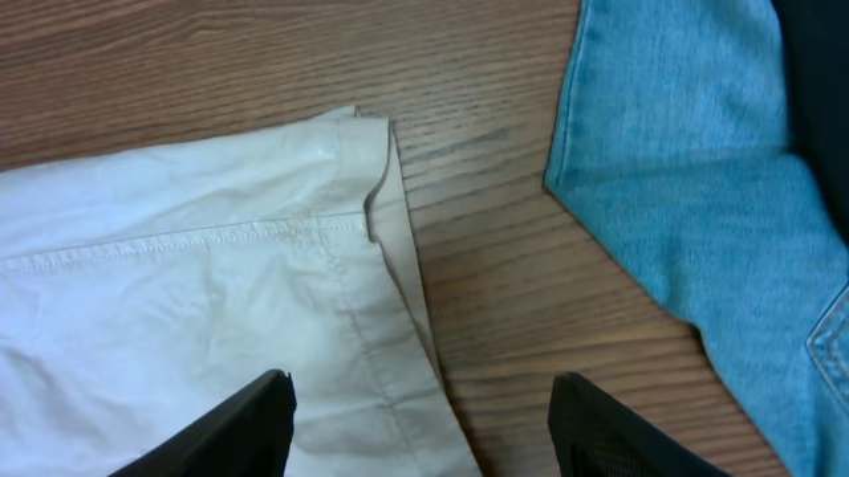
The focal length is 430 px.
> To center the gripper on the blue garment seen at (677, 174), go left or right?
right
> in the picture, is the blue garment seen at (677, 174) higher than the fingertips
yes
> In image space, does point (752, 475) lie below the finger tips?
yes
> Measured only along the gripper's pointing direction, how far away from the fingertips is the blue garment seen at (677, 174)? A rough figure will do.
0.14 m
